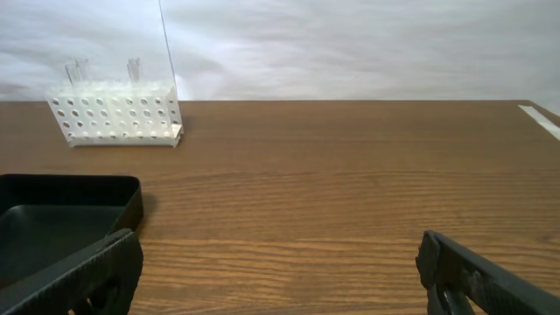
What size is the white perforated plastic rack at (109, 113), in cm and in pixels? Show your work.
Actual span ≈ 18.9 cm
Opposite edges: (52, 110), (178, 110)
Span in the image = 178 - 52 = 126 px
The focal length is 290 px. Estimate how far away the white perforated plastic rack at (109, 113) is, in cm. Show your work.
Distance = focal length × actual span / span in the image = 290 × 18.9 / 126 = 43.5 cm
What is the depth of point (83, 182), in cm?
33.0
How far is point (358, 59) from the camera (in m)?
0.575
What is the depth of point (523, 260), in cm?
29.1
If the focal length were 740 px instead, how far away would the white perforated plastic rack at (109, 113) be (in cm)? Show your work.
Distance = focal length × actual span / span in the image = 740 × 18.9 / 126 = 111.0 cm
